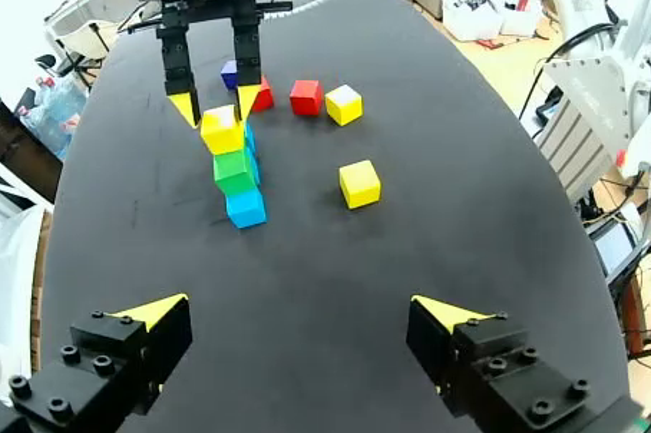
How wide should I open the fingers to get around the yellow cube near [359, 179], in cm? 3.4
The red cube near [307, 91] or the blue cube near [247, 205]: which one is nearer the camera? blue cube
Need depth of the yellow cube near [359, 179] from the camera. Measure in cm. 26.8
